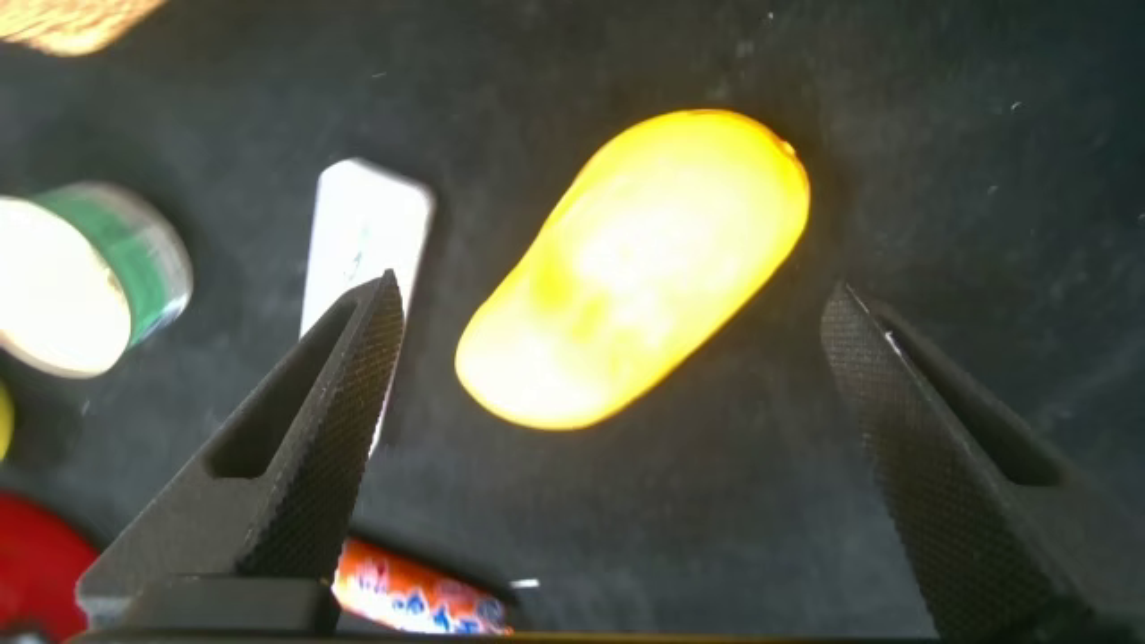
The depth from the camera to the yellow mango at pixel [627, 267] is 148 mm.
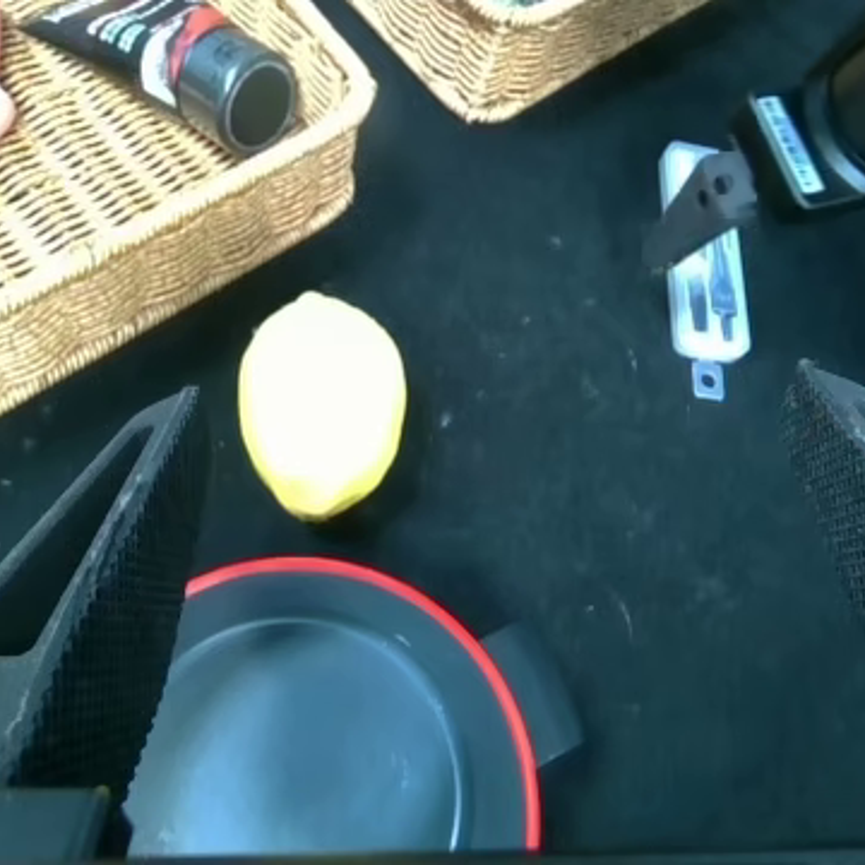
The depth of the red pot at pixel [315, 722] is 287 mm.
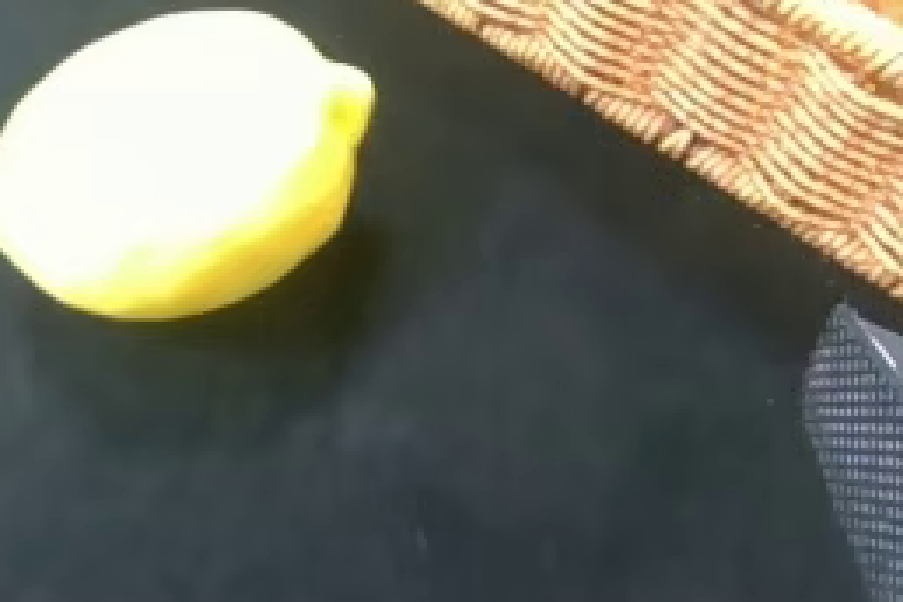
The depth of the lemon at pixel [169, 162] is 239 mm.
